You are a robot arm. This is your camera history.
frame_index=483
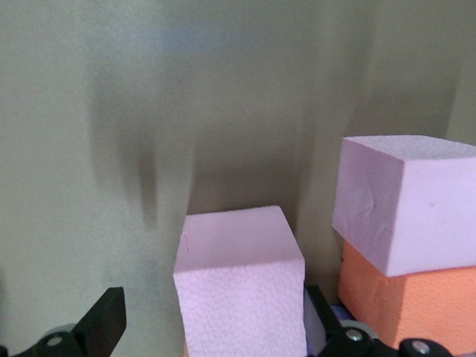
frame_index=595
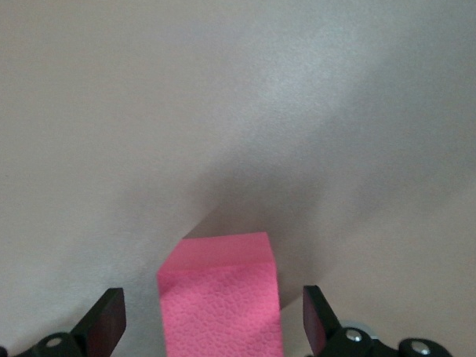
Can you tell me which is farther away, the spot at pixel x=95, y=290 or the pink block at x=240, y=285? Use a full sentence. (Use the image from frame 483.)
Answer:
Looking at the spot at pixel x=95, y=290 and the pink block at x=240, y=285, the one further back is the spot at pixel x=95, y=290.
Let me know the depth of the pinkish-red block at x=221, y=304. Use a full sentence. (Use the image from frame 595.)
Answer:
The image puts the pinkish-red block at x=221, y=304 at a depth of 14.8 centimeters.
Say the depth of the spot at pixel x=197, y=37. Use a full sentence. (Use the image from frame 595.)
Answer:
From the lens, the spot at pixel x=197, y=37 is about 19.6 centimeters away.
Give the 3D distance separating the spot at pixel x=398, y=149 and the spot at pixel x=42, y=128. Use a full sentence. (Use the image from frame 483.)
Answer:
The real-world distance between the spot at pixel x=398, y=149 and the spot at pixel x=42, y=128 is approximately 19.1 centimeters.
